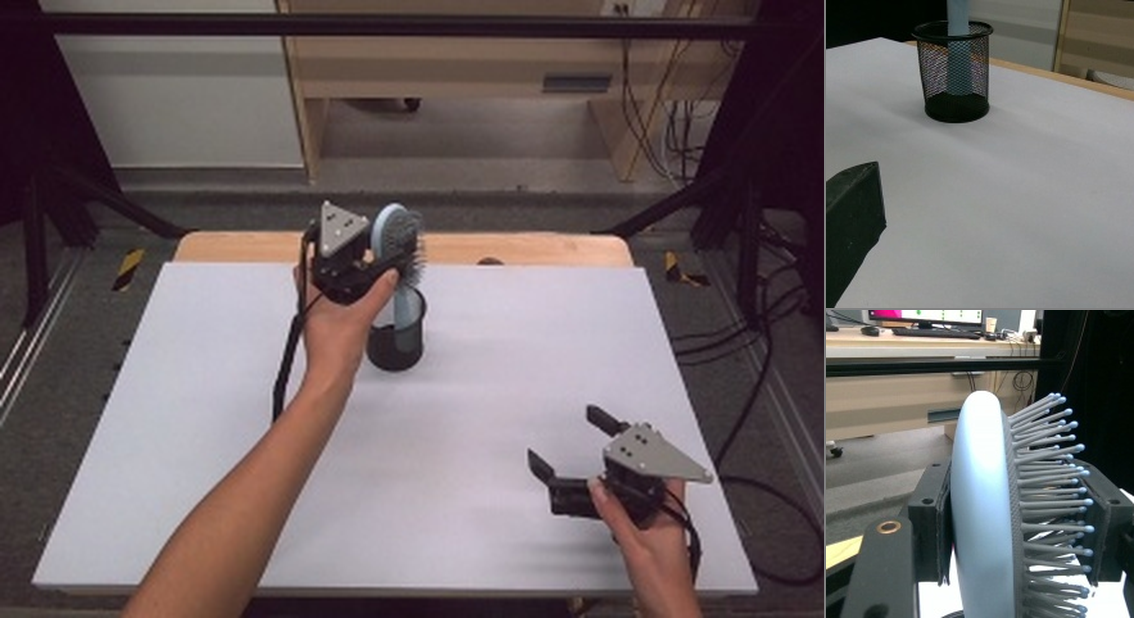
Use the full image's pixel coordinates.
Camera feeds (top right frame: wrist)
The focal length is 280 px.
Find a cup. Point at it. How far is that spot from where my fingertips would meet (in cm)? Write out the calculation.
Where the fingertips would meet: at (1010, 169), depth ≈ 11.2 cm
Cup: at (953, 71), depth ≈ 29.9 cm
Forward = object depth − fingertip depth = 29.9 − 11.2 = 18.7 cm
Right of the fingertips ≈ -4.6 cm
Down from the fingertips ≈ -9.5 cm
Straight-line distance = √(forward² + right² + down²) = √(18.7² + (-4.6)² + (-9.5)²) = 21.5 cm
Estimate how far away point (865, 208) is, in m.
0.077
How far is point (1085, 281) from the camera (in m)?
0.172
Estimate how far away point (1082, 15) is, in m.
1.340
